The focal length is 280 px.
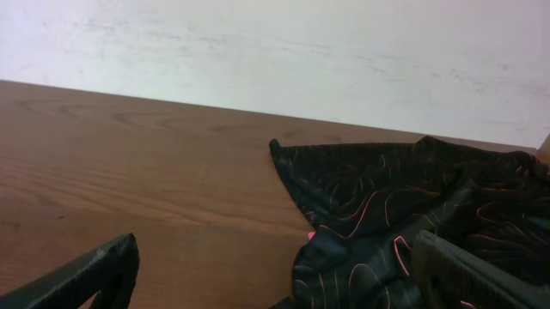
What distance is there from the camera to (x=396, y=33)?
50.3 centimetres

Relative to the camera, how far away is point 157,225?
31.0 cm

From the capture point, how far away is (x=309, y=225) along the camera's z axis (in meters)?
0.334

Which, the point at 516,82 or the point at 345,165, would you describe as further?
the point at 516,82

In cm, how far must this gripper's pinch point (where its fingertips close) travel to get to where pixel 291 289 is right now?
19.0

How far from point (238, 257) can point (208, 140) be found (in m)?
0.247

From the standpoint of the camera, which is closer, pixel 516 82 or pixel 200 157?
pixel 200 157

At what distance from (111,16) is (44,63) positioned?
0.213m

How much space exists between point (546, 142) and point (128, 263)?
781mm

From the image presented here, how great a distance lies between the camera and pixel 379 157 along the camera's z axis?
466 millimetres

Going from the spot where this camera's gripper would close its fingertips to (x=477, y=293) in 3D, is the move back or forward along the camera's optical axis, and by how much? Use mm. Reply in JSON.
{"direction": "back", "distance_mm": 31}

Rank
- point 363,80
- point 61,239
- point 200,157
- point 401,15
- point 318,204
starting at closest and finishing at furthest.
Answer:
point 61,239, point 318,204, point 200,157, point 401,15, point 363,80

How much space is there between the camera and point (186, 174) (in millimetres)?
393

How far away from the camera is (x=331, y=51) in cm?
53.1

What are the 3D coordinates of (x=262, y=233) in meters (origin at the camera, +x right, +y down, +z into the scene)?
(-0.011, 0.091, 0.316)

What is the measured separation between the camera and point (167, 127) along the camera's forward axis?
1.663 ft

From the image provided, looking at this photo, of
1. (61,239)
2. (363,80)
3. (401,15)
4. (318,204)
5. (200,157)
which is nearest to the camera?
(61,239)

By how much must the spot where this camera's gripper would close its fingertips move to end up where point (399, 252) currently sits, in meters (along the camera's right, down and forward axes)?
(0.124, 0.062, 0.176)

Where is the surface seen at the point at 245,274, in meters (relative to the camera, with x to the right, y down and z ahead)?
(-0.026, 0.118, 0.271)

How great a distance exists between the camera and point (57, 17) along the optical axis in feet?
1.841

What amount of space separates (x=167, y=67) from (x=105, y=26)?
142 millimetres

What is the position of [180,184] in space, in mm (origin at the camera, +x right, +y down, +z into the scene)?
(-123, 42, 373)

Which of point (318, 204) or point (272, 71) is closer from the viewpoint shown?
point (318, 204)

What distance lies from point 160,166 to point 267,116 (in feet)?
0.866

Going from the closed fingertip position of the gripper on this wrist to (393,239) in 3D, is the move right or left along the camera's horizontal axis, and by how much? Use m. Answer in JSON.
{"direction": "right", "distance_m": 0.125}

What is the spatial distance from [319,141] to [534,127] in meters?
0.451

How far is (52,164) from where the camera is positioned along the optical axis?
0.380 metres
